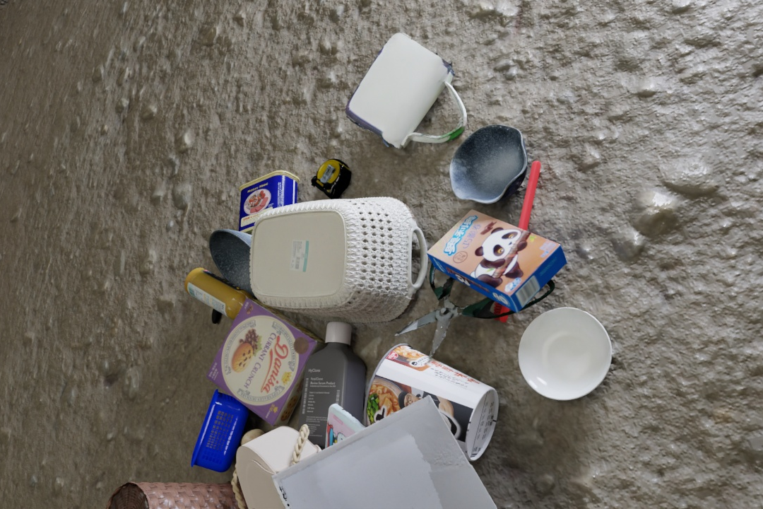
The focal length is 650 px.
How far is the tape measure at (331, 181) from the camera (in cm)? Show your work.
Edge pixels: (345, 162), (323, 192)
Actual size ≈ 6.1 cm
Size in the image = √((345 − 323)² + (192 − 162)²) = 37 px
Distance = focal length × actual size / size in the image = 650 × 6.1 / 37 = 107.2 cm
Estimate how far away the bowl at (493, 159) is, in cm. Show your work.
Edge pixels: (489, 125), (489, 204)
Actual size ≈ 10.3 cm
Size in the image = 204 − 125 = 79 px
Distance = focal length × actual size / size in the image = 650 × 10.3 / 79 = 84.7 cm
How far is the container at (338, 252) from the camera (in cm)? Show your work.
Edge pixels: (249, 260), (428, 260)
Actual size ≈ 25.7 cm
Size in the image = 428 − 249 = 179 px
Distance = focal length × actual size / size in the image = 650 × 25.7 / 179 = 93.3 cm
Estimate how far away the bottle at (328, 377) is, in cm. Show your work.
Edge pixels: (337, 321), (322, 448)
Actual size ≈ 18.2 cm
Size in the image = √((337 − 322)² + (448 − 321)²) = 128 px
Distance = focal length × actual size / size in the image = 650 × 18.2 / 128 = 92.4 cm
